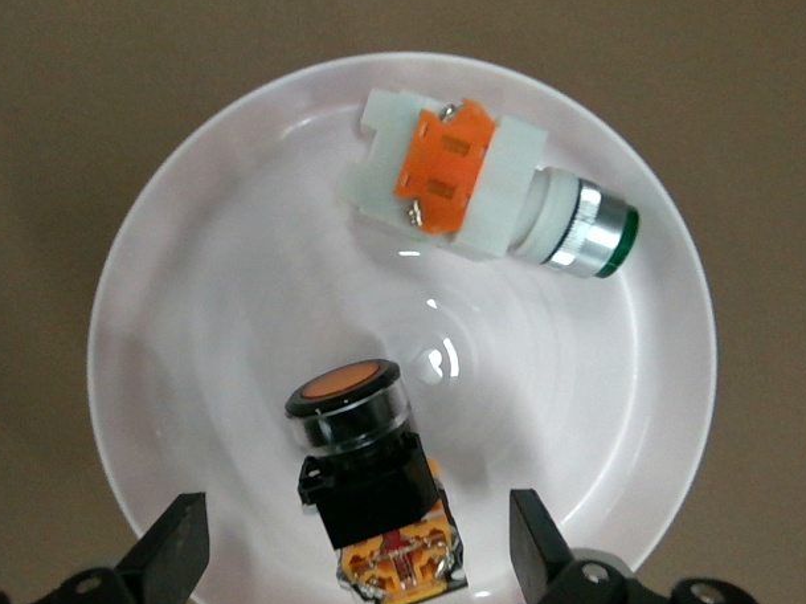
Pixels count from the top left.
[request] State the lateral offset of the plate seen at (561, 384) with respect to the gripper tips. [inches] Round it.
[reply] About 3 inches to the right.
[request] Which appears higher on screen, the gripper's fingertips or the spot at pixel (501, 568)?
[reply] The gripper's fingertips are higher in the photo.
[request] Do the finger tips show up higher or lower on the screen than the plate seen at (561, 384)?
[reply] The finger tips are lower in the image.
